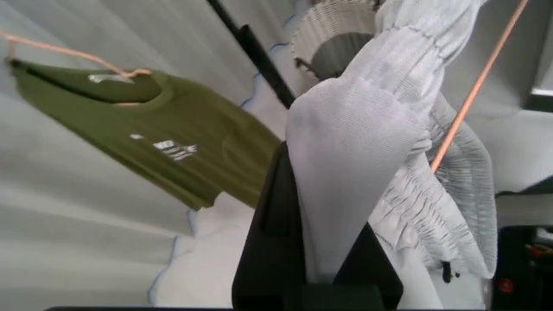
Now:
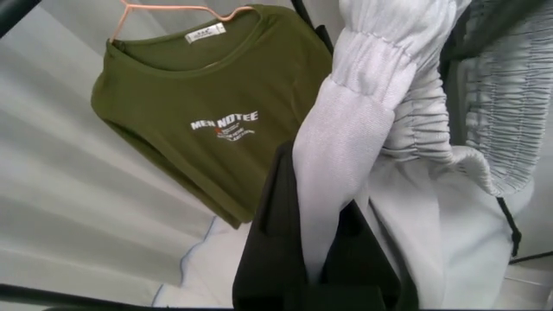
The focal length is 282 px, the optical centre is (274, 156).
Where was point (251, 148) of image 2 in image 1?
[198, 164]
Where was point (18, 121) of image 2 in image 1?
out of view
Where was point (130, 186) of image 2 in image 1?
[69, 230]
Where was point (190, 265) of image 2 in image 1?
[159, 296]
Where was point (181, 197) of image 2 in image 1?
[132, 227]
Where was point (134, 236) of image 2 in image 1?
[87, 283]
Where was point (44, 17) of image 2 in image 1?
out of view
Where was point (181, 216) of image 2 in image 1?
[137, 247]
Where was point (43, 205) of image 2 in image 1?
out of view
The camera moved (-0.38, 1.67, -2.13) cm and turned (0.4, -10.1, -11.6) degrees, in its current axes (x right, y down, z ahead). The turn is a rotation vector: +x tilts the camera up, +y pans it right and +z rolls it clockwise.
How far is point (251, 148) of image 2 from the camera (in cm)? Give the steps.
Match in image 1: (198, 164)
Lens distortion: small
Corrected for the turn = (198, 164) rotated by (-0.4, 10.1, 11.6) degrees = (249, 156)
Disparity in y = 156 - 148 = 8 px, too small to triangulate
Depth by eye ≈ 62.0 cm
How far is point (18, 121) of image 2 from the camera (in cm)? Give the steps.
Match in image 1: out of view, so can't triangulate
Depth by eye ≈ 79.9 cm
